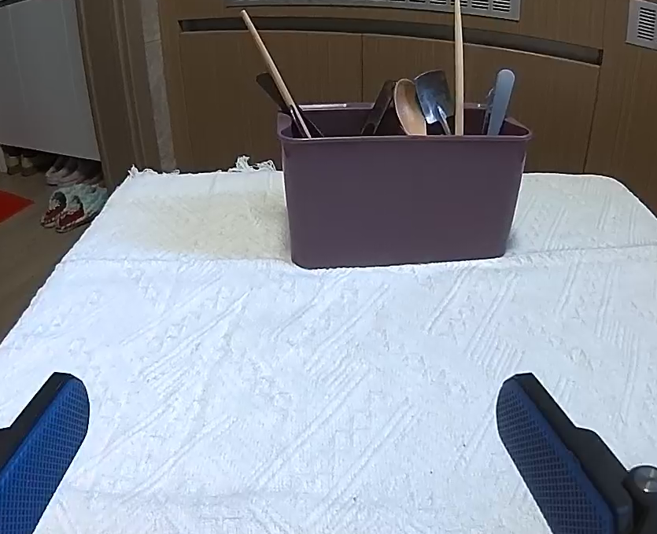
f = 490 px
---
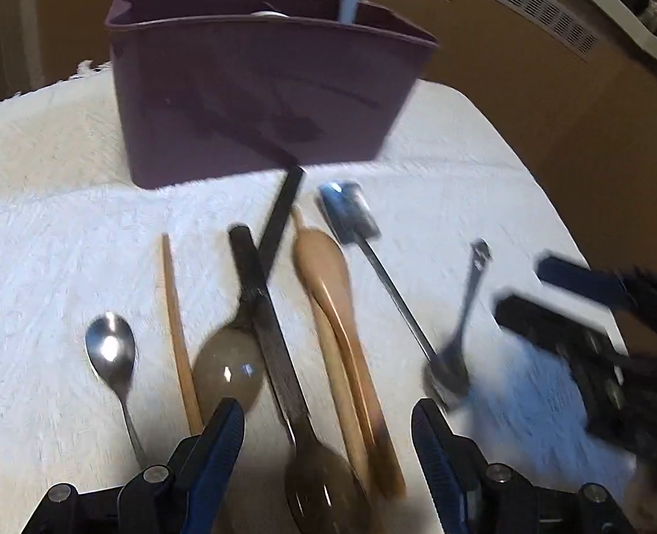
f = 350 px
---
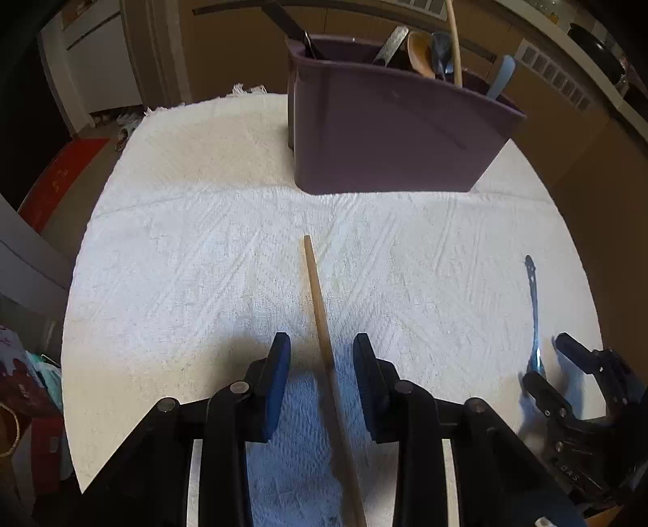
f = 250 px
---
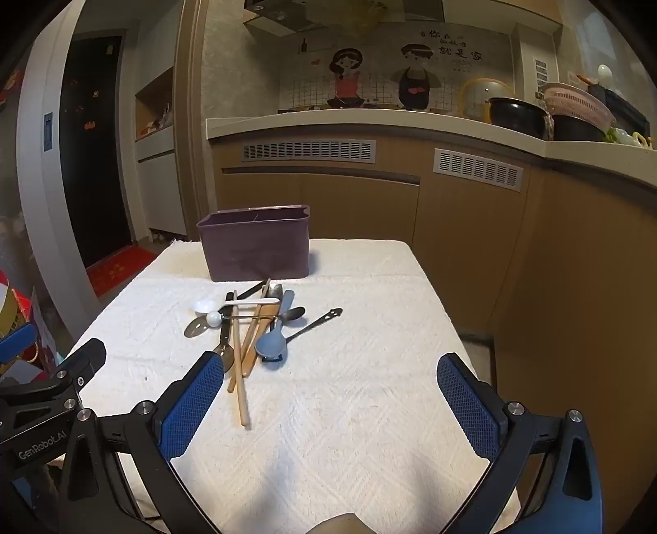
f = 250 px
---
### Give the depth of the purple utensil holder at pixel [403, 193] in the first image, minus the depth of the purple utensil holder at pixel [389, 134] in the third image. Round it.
21 cm

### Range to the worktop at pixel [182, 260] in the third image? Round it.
approximately 15 cm

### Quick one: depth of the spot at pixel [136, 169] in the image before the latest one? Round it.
approximately 18 cm

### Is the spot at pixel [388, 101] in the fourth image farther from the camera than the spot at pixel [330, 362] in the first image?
yes

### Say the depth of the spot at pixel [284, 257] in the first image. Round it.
approximately 39 cm

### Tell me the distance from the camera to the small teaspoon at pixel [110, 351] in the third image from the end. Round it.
approximately 13 cm

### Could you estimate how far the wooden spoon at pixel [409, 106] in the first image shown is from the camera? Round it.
approximately 38 cm

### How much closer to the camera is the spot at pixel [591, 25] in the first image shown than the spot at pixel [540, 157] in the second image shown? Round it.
11 cm

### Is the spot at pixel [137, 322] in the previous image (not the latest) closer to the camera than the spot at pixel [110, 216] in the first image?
yes

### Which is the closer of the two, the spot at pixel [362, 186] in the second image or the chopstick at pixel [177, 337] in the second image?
the chopstick at pixel [177, 337] in the second image

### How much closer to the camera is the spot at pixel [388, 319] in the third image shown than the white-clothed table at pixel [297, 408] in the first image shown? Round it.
11 cm

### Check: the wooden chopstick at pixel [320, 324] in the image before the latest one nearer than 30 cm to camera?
yes

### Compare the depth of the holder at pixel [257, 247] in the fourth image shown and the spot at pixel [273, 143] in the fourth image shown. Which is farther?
the spot at pixel [273, 143] in the fourth image shown

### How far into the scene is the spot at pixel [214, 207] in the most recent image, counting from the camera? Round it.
approximately 116 cm

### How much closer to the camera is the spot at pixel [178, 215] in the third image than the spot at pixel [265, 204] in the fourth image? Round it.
88 cm

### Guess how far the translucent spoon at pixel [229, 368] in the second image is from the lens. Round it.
approximately 15 cm

